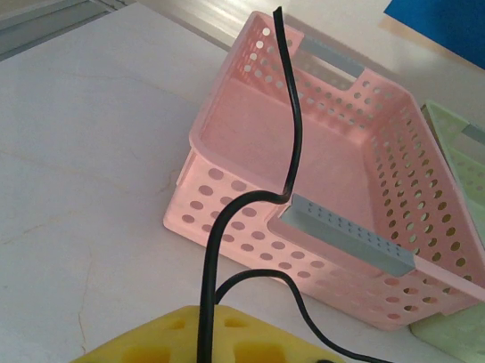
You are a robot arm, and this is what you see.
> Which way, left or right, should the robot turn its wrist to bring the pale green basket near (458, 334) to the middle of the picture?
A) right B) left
A)
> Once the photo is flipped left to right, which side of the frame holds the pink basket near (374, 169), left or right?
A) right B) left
B)
